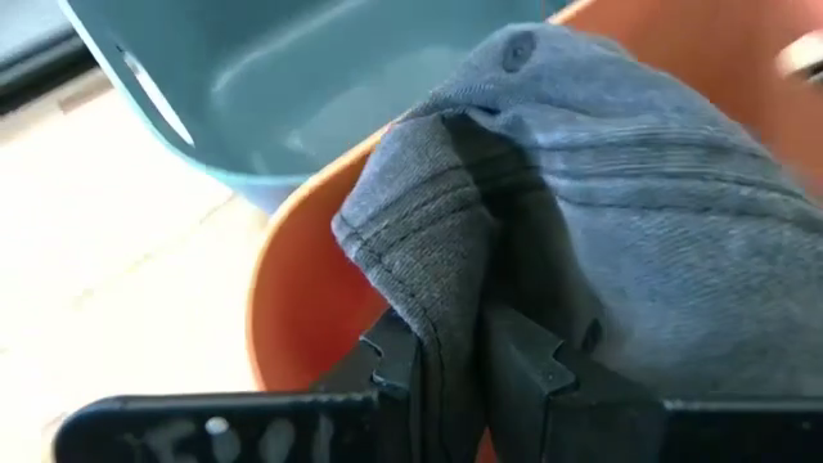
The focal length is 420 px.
In pixel coordinates, is x of the grey cap at 437,257 minus x of the crown at 669,142 negative or positive?
Answer: negative
Using column numbers that increase to the right, is the column of the crown at 669,142 the smaller number compared with the grey cap at 437,257?
Answer: no
Which of the grey cap at 437,257 or the crown at 669,142 has the larger y coordinate if y increases upward in the image?
Answer: the crown
